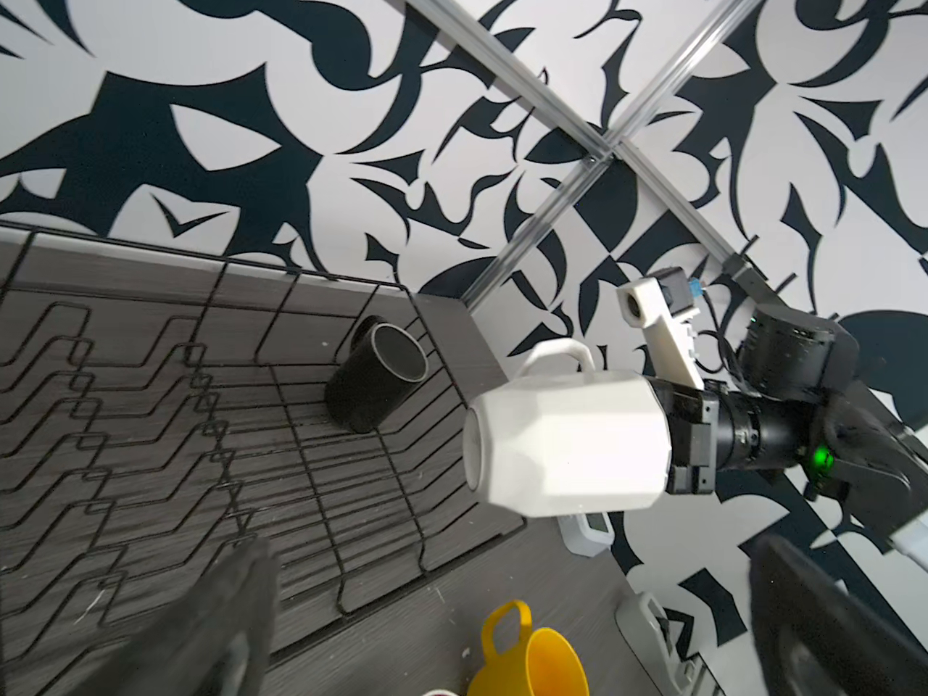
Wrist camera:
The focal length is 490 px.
A puck slides from the rack at (33,481) horizontally toward the left border of the image. Will it go over the image's central vertical line? no
Between saying the rack at (33,481) is on the photo's right and saying it is on the photo's left, which is the mistake, the first or the second? the first
